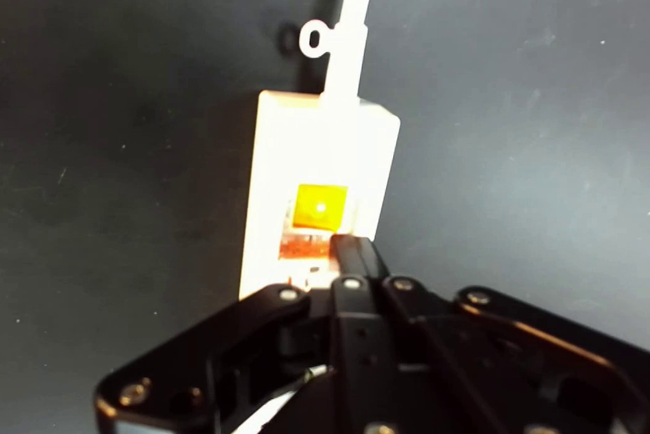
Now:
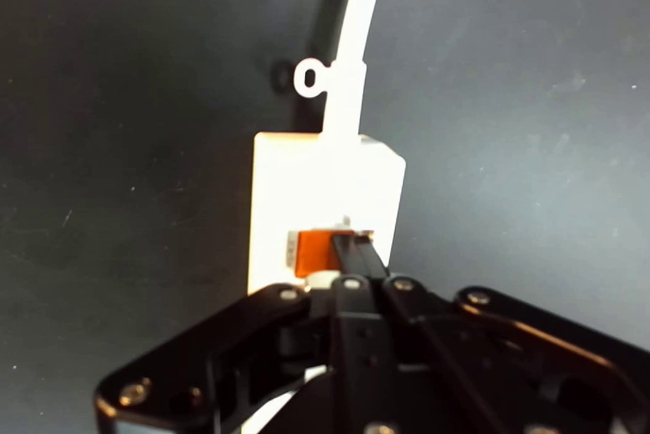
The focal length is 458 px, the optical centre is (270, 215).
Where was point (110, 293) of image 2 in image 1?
[105, 249]
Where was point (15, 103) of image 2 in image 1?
[9, 63]
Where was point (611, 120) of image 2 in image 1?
[580, 76]
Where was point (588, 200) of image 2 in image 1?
[560, 154]
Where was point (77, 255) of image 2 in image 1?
[73, 211]
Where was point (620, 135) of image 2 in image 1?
[590, 90]
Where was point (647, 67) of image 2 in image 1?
[614, 24]
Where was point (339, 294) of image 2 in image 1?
on the gripper
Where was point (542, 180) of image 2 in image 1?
[515, 136]
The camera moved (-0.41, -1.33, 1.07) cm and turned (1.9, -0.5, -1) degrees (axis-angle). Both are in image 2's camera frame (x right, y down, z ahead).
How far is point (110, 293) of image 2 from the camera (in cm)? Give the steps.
In image 1: (105, 249)
Lens distortion: small
Corrected for the turn = (105, 249) rotated by (-1.9, 0.5, 1) degrees = (108, 261)
Shift in y = 261 − 293 = -32 px
Pixels from centre = 261 − 215 = 46 px
Depth = (focal length × move down − pixels from centre × move ahead) ÷ shift = (458 × (-1.33) − 46 × 1.07) ÷ (-32) = (-609.14 − 49.22) ÷ (-32) = -658.36 ÷ (-32) = 20.6 cm
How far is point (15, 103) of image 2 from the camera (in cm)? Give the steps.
In image 1: (9, 63)
Lens distortion: small
Corrected for the turn = (9, 63) rotated by (-1.9, 0.5, 1) degrees = (19, 76)
Shift in y = 76 − 103 = -27 px
Pixels from centre = 76 − 215 = -139 px
Depth = (focal length × move down − pixels from centre × move ahead) ÷ shift = (458 × (-1.33) − (-139) × 1.07) ÷ (-27) = (-609.14 − (-148.73)) ÷ (-27) = -460.41 ÷ (-27) = 17.1 cm
